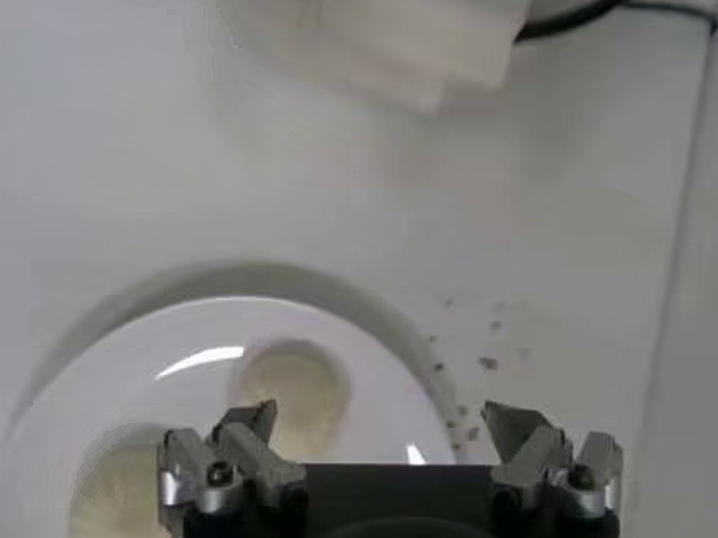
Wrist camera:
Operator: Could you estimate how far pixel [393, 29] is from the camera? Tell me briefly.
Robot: Pixel [393, 29] has a depth from the camera of 21.4 cm.
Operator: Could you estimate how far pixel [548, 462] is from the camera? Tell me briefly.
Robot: Pixel [548, 462] has a depth from the camera of 16.2 cm.
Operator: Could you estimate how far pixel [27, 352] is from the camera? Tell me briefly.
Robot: Pixel [27, 352] has a depth from the camera of 35.9 cm.
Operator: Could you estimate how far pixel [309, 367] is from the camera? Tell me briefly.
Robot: Pixel [309, 367] has a depth from the camera of 38.5 cm.
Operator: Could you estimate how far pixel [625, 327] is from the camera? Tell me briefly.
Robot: Pixel [625, 327] has a depth from the camera of 45.7 cm.
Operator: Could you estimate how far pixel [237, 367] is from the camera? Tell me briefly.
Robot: Pixel [237, 367] has a depth from the camera of 37.8 cm.
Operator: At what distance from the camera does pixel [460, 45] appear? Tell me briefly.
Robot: In this image, the depth of pixel [460, 45] is roughly 22.0 cm.
